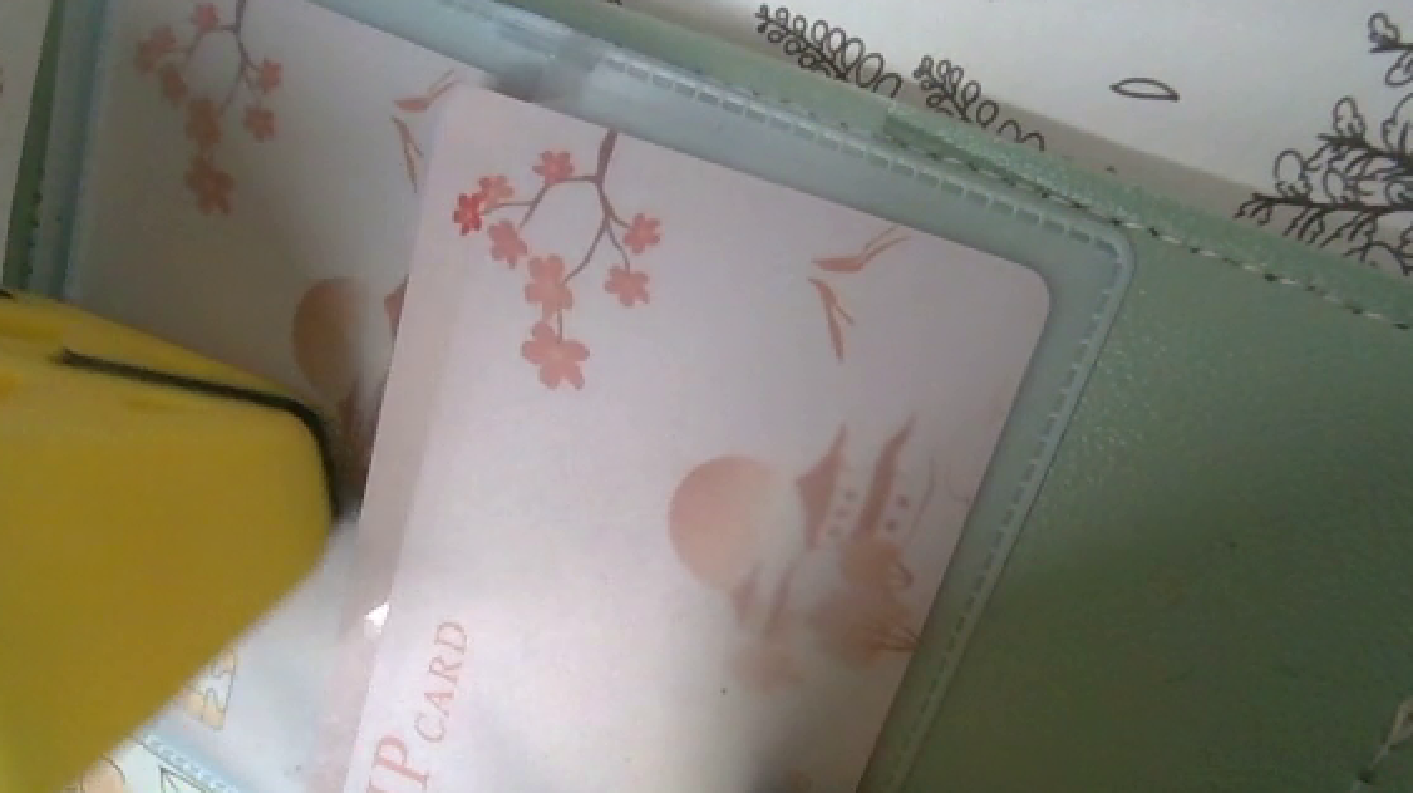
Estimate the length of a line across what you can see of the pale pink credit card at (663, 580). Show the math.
Actual size ≈ 5.5 cm
Opposite edges: (396, 493), (906, 660)
Size in the image = √((906 − 396)² + (660 − 493)²) = 537 px
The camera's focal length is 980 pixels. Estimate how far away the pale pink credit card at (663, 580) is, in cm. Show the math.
Depth = focal length × actual size ÷ size in the image = 980 × 5.5 ÷ 537 = 10.0 cm
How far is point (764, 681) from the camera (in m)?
0.093
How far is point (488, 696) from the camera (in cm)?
10.3
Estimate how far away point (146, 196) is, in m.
0.113
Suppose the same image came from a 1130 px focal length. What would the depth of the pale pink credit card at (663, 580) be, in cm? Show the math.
Depth = focal length × actual size ÷ size in the image = 1130 × 5.5 ÷ 537 = 11.6 cm
